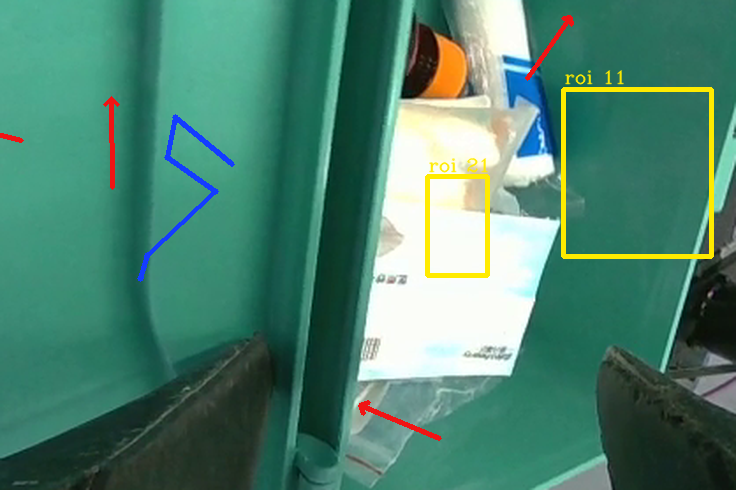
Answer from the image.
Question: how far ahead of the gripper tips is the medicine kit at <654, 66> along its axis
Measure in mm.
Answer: 122 mm

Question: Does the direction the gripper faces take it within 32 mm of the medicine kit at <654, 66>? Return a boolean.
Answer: false

